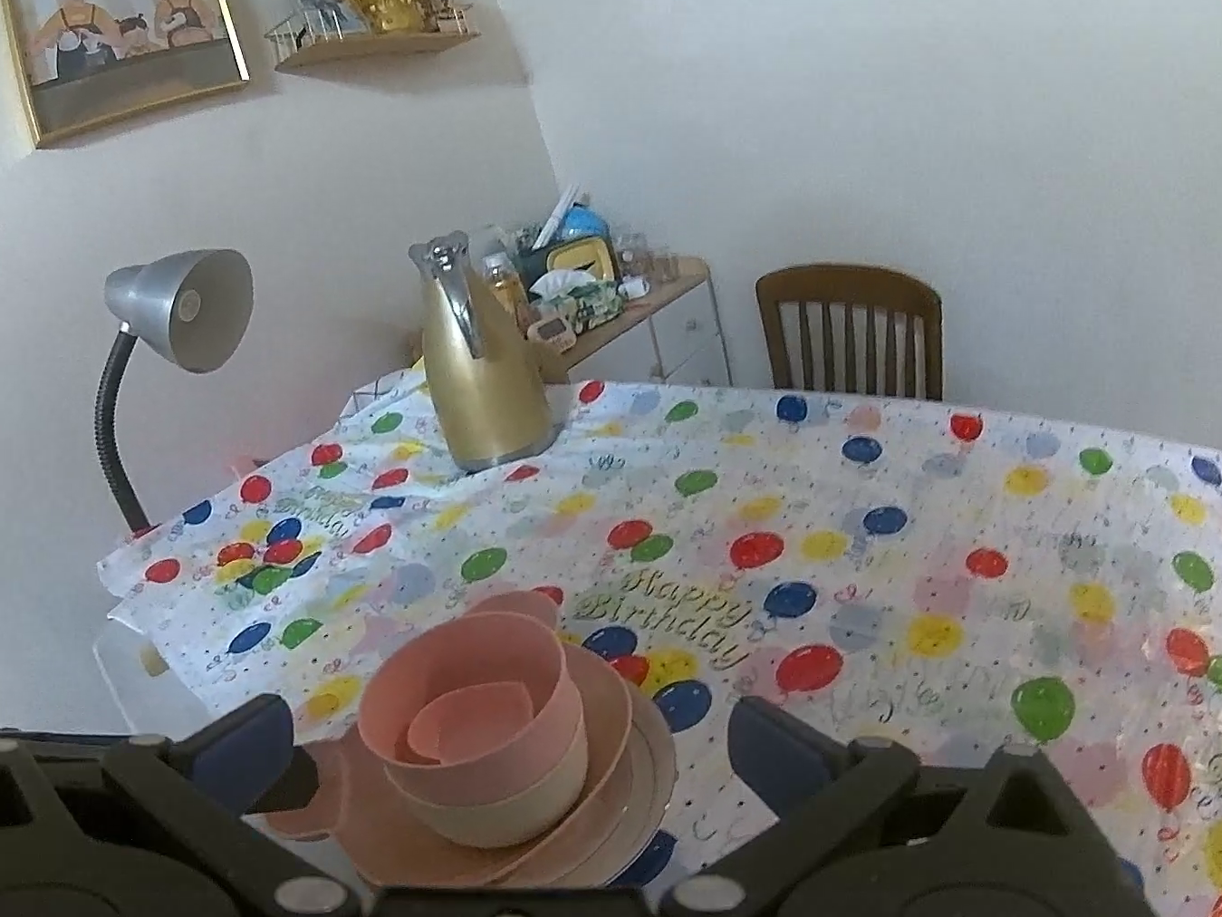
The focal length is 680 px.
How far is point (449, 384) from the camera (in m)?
0.798
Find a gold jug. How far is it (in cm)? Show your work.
Location: (484, 378)
Opposite edges: (425, 364), (521, 336)
Apparent size = √((521 − 425)² + (364 − 336)²) = 100 px
Real size ≈ 12.3 cm
Depth = focal length × real size / apparent size = 680 × 12.3 / 100 = 83.6 cm
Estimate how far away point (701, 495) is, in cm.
64.9
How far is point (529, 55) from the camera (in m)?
1.325
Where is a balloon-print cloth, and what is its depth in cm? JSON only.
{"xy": [952, 583], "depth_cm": 43.5}
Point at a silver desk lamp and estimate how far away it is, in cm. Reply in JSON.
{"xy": [187, 304], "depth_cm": 63.9}
